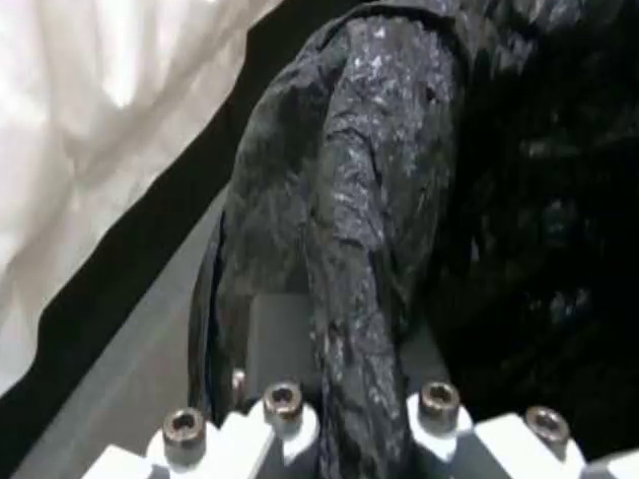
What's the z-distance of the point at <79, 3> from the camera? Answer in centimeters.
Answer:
Looks like 29.9cm.
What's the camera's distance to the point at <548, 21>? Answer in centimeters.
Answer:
It's roughly 14.9cm from the lens.
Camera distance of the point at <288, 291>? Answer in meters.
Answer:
Its depth is about 0.129m.
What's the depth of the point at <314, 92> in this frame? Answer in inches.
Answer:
Depth: 5.2in.
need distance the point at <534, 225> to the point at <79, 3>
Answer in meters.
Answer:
It's about 0.274m.
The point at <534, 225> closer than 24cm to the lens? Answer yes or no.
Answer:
yes
